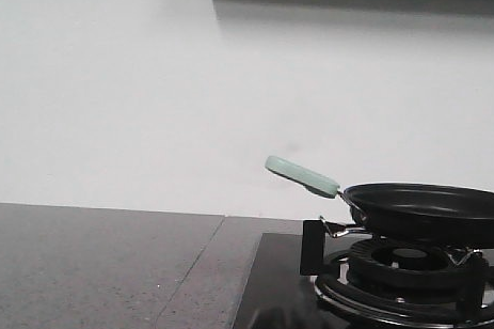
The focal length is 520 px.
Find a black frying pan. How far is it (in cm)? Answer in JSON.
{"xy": [414, 213], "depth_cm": 38.6}
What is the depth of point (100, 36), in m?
0.692
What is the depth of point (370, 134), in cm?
72.0
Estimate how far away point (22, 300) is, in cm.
43.0
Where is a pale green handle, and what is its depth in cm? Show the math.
Location: (319, 184)
Edges: (266, 160), (337, 192)
Span in pixels = √((337 − 266)² + (192 − 160)²) = 78 px
Physical span ≈ 6.5 cm
Depth = focal length × physical span ÷ span in pixels = 520 × 6.5 ÷ 78 = 43.3 cm
